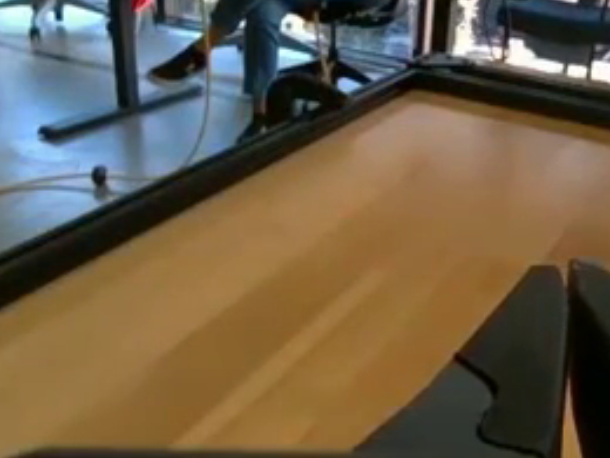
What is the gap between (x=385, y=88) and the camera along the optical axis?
2.685 ft

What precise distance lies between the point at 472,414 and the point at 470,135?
0.694m

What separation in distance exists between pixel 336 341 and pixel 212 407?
0.253ft

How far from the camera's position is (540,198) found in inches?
23.60

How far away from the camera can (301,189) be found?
61.1 centimetres

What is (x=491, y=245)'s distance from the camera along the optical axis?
1.732 ft

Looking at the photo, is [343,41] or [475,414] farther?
[343,41]

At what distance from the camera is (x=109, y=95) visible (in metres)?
4.067

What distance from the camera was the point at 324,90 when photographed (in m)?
0.753

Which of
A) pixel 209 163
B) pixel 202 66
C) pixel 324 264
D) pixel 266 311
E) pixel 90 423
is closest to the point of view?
pixel 90 423

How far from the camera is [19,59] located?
4595mm

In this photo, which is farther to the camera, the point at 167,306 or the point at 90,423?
the point at 167,306

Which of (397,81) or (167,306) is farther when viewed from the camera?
(397,81)

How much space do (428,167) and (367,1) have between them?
2776 millimetres

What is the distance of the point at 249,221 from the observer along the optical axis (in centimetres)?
55.9

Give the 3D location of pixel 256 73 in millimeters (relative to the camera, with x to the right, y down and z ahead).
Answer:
(-199, -676, 3390)

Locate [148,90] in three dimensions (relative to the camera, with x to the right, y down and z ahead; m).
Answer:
(-0.737, -0.681, 3.909)

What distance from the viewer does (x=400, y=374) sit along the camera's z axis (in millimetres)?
401

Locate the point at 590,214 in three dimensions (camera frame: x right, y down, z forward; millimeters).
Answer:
(223, -10, 572)

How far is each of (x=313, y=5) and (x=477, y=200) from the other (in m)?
2.616

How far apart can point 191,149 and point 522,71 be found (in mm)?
2652

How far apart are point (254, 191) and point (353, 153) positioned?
0.116m

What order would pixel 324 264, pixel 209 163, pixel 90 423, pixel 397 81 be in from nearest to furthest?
pixel 90 423
pixel 324 264
pixel 209 163
pixel 397 81
